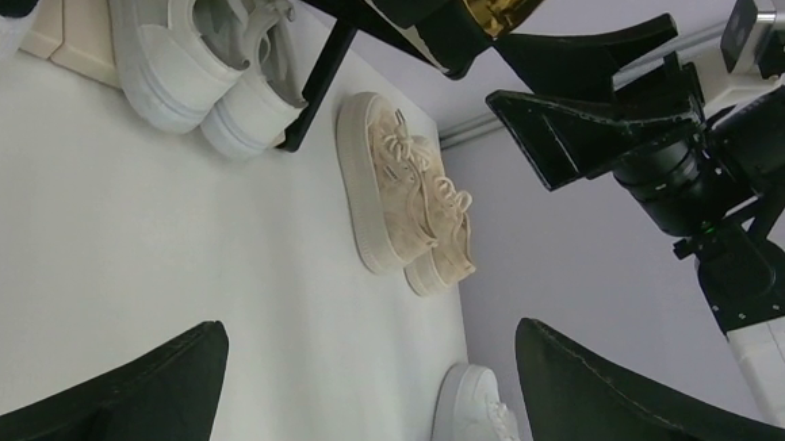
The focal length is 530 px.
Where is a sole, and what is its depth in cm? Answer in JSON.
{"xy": [380, 259], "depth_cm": 67.3}
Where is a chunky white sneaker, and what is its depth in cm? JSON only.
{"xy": [176, 8], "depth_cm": 37.4}
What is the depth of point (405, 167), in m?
0.679
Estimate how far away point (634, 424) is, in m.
0.082
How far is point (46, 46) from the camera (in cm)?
36.6
